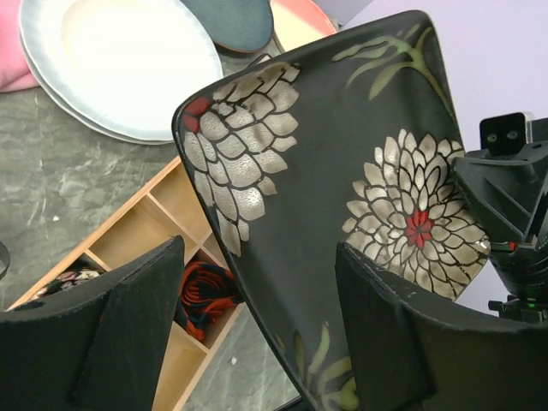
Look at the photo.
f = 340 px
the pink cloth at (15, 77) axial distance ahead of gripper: 20.8 cm
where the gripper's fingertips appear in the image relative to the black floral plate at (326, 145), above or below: below
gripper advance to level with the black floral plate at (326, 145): 6.8 cm
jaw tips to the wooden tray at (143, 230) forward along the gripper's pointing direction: 12.6 cm
